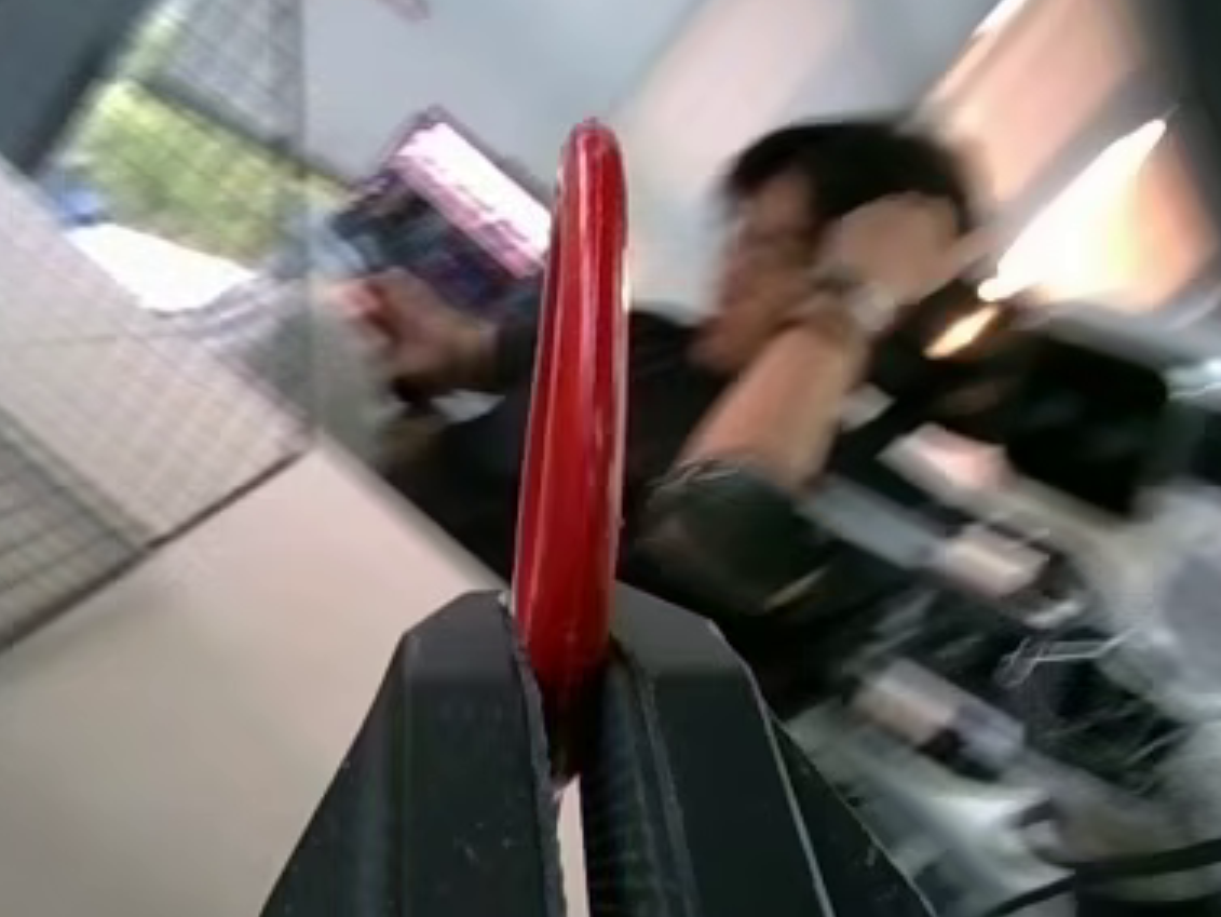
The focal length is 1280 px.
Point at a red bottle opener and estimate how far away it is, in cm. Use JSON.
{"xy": [571, 377], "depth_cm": 8.4}
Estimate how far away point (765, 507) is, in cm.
26.7
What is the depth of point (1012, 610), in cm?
27.4
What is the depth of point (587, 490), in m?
0.08
